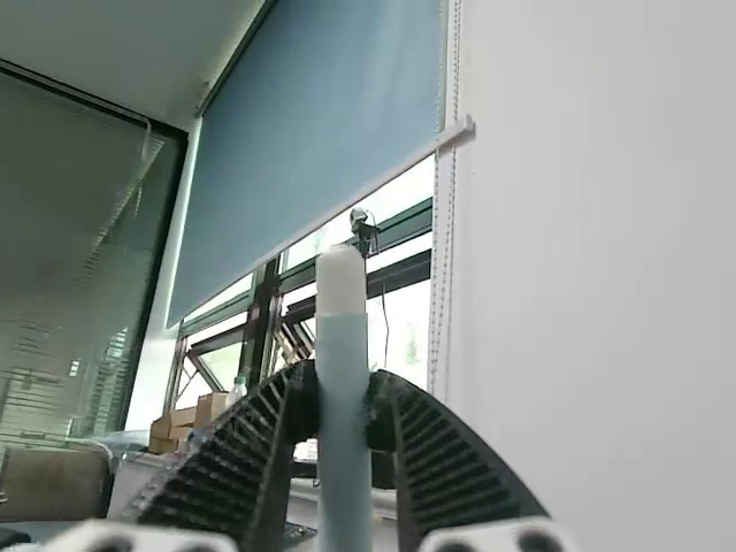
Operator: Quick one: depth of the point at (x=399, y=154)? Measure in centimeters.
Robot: 103
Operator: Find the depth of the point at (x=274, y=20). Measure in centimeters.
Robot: 219
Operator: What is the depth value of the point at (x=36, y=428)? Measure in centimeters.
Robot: 245
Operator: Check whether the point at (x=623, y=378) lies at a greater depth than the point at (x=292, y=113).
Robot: No
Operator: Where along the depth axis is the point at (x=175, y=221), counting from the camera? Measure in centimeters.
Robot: 291
